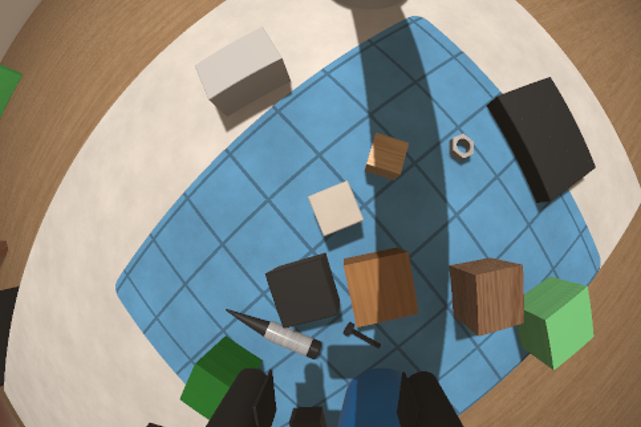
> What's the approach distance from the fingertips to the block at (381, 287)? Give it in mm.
85 millimeters
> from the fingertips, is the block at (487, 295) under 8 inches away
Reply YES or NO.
YES
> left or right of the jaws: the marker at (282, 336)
left
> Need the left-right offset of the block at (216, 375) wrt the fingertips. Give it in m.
left 0.089 meters
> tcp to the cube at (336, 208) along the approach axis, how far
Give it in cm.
10.1 centimeters
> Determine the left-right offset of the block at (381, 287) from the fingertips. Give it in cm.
right 2.8 centimeters
